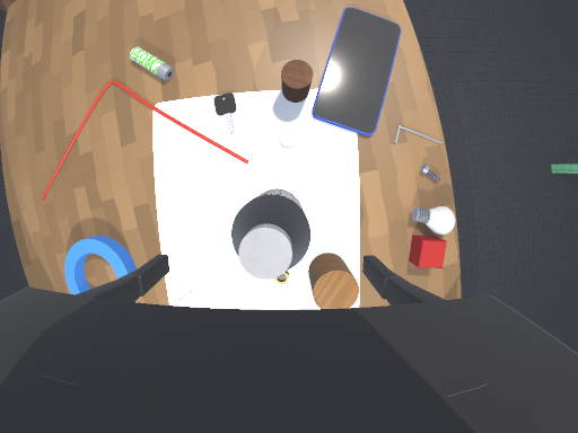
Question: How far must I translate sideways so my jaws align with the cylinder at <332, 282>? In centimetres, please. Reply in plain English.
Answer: Lining my fingers up with the cylinder at <332, 282> takes a sideways move of 5.7 centimeters right.

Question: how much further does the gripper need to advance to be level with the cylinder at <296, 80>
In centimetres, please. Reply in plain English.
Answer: Moving straight along its axis, the tool tip reaches the level of the cylinder at <296, 80> after 13.4 centimeters.

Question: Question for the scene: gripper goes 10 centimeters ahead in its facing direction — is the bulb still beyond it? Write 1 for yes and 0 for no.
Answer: 1

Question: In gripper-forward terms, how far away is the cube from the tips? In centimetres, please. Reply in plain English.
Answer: The forward offset of the cube from the gripper's fingertips along the gripper's pointing direction is 15.0 centimeters.

